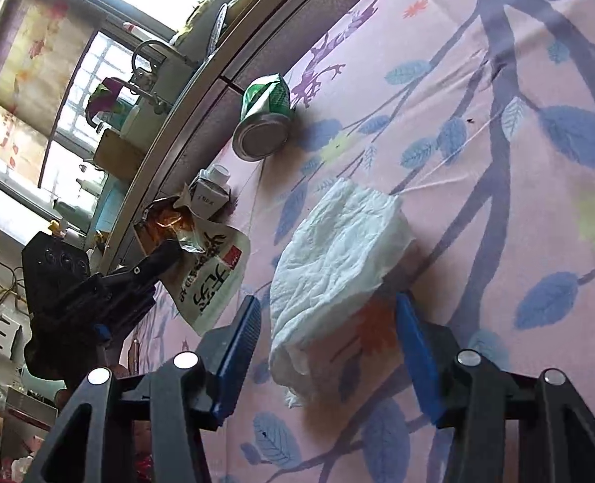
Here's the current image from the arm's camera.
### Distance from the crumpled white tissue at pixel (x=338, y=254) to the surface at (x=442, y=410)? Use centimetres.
The distance from the surface at (x=442, y=410) to the crumpled white tissue at pixel (x=338, y=254) is 8.7 centimetres.

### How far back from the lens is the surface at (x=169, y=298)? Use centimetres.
The surface at (x=169, y=298) has a depth from the camera of 44.9 centimetres.

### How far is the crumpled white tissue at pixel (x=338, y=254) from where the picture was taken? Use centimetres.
The distance from the camera to the crumpled white tissue at pixel (x=338, y=254) comes out to 13.9 centimetres.

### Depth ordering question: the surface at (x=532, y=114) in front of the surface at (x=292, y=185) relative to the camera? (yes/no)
Yes.

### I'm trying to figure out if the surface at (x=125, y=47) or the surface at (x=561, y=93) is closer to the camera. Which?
Of the surface at (x=125, y=47) and the surface at (x=561, y=93), the camera is closer to the surface at (x=561, y=93).

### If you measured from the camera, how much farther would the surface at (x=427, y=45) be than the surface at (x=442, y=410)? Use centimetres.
The distance from the camera to the surface at (x=427, y=45) minus the distance to the surface at (x=442, y=410) comes out to 11.9 centimetres.

